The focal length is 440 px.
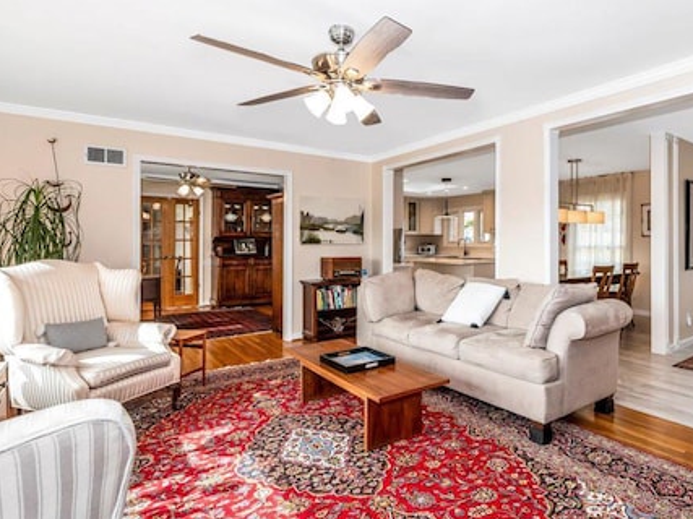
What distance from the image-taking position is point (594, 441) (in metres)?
2.57

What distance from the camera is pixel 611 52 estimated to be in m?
2.66

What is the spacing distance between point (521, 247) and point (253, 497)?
2979 mm

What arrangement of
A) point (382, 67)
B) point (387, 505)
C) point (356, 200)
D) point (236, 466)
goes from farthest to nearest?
point (356, 200), point (382, 67), point (236, 466), point (387, 505)

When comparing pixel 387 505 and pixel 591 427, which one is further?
pixel 591 427

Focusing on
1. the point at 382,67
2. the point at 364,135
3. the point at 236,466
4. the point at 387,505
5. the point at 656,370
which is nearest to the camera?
the point at 387,505

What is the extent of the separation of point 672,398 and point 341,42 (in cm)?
361

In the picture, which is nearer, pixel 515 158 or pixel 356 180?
pixel 515 158

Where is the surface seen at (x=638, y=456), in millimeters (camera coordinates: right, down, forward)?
(1700, 1146, 2351)

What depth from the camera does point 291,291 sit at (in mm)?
5873

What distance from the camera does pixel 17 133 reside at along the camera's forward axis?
455 centimetres

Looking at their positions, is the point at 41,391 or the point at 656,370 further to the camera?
the point at 656,370

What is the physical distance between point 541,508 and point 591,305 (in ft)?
4.52

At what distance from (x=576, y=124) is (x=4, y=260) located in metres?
5.20

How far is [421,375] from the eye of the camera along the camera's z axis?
9.39 ft

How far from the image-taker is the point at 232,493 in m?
2.33

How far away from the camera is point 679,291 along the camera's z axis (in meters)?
4.57

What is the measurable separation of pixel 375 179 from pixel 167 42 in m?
3.65

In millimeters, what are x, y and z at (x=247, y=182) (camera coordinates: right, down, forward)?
(-1736, -1431, 8489)

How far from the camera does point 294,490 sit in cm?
230

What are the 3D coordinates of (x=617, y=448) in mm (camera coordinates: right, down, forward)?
(1641, 1141, 2461)

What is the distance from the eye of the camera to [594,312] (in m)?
2.69

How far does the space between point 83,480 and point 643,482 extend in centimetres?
249
